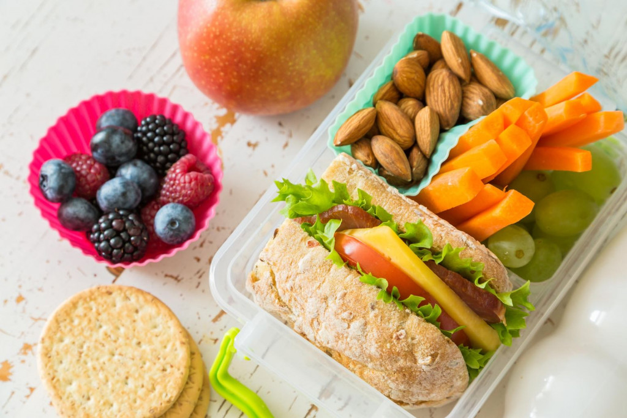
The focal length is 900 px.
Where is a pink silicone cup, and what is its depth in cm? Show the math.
Pixel: (79, 141)
Endpoints: (33, 152), (220, 167)
Size in pixels = √((220 - 33)² + (167 - 152)²) = 188 px
Real size ≈ 8.0 cm
Depth = focal length · real size / size in pixels = 900 · 8.0 / 188 = 38.3 cm
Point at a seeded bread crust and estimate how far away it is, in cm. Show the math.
Pixel: (357, 308)
Endpoints: (284, 223), (463, 390)
Size in pixels = √((463 - 284)² + (390 - 223)²) = 245 px
Real size ≈ 8.7 cm
Depth = focal length · real size / size in pixels = 900 · 8.7 / 245 = 32.0 cm
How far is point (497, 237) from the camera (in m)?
0.342
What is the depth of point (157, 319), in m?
0.368
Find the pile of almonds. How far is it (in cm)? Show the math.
Pixel: (416, 121)
Endpoints: (359, 160), (485, 55)
Size in pixels = √((485 - 359)² + (160 - 55)²) = 164 px
Real size ≈ 6.5 cm
Depth = focal length · real size / size in pixels = 900 · 6.5 / 164 = 35.7 cm
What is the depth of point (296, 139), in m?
0.397
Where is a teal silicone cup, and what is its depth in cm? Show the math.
Pixel: (403, 47)
Endpoints: (328, 142), (503, 47)
Size in pixels = √((503 - 328)² + (142 - 47)²) = 199 px
Real size ≈ 8.2 cm
Depth = focal length · real size / size in pixels = 900 · 8.2 / 199 = 37.1 cm
